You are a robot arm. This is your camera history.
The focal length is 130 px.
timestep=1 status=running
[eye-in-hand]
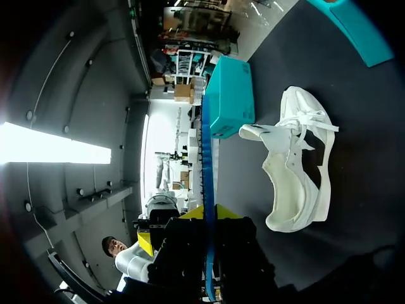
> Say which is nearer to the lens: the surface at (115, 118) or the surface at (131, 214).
The surface at (115, 118)
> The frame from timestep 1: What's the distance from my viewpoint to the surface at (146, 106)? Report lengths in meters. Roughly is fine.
4.4 m
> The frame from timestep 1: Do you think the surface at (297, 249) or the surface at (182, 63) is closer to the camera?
The surface at (297, 249)
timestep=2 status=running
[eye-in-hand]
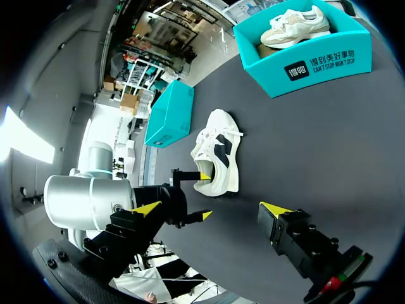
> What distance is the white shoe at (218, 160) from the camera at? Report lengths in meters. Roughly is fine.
0.4 m
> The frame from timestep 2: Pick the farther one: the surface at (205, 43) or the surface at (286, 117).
The surface at (205, 43)
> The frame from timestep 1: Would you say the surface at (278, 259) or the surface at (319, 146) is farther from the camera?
The surface at (278, 259)
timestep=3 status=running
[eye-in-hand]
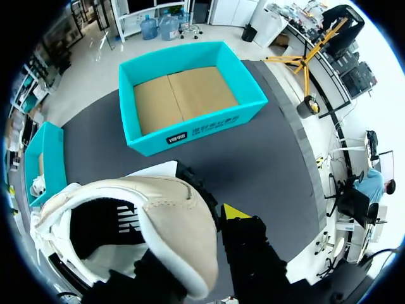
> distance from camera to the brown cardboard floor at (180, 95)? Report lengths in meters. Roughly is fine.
0.4 m
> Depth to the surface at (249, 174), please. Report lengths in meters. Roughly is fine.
0.4 m
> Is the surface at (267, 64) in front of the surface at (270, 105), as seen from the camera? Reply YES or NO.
NO
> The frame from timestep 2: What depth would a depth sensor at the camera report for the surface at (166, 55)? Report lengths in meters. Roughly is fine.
2.6 m
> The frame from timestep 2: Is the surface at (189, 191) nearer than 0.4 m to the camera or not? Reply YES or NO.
NO
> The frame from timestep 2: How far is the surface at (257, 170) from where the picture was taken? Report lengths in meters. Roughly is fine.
0.3 m
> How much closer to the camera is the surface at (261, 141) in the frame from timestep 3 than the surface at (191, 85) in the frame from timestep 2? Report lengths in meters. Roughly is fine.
2.1 m
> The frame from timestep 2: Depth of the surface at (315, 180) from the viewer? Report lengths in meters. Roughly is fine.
0.2 m
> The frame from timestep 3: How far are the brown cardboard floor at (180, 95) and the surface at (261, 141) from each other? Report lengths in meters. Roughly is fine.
0.3 m
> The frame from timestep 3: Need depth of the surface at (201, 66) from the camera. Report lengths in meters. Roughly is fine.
0.5 m
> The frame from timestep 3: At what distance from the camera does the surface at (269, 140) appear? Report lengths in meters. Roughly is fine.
0.5 m
